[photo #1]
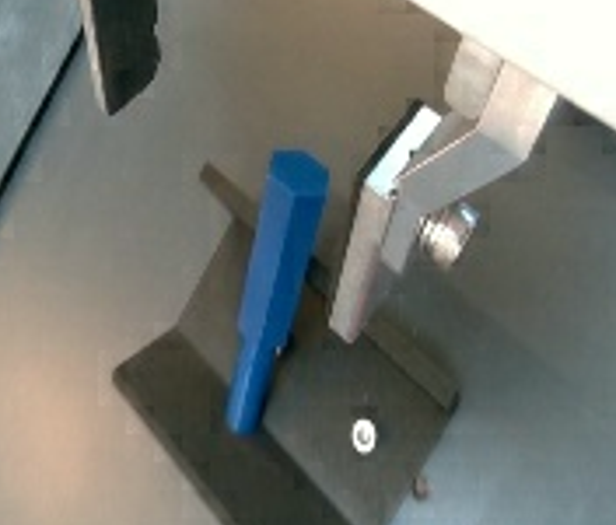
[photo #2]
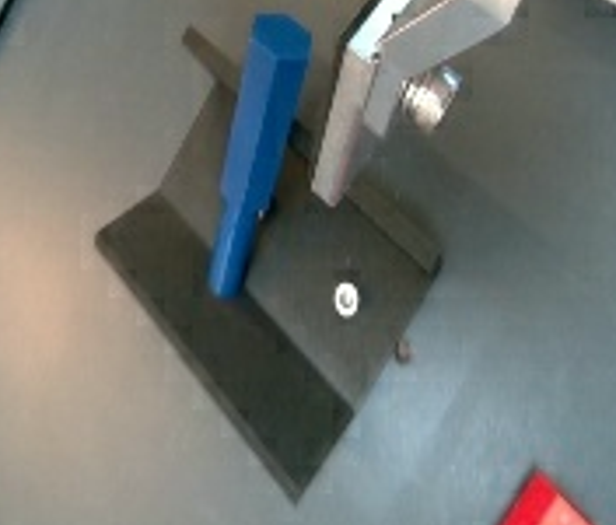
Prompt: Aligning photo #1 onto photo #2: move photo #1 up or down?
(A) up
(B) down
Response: (A) up

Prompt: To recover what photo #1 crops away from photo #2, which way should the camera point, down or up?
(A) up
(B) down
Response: (B) down

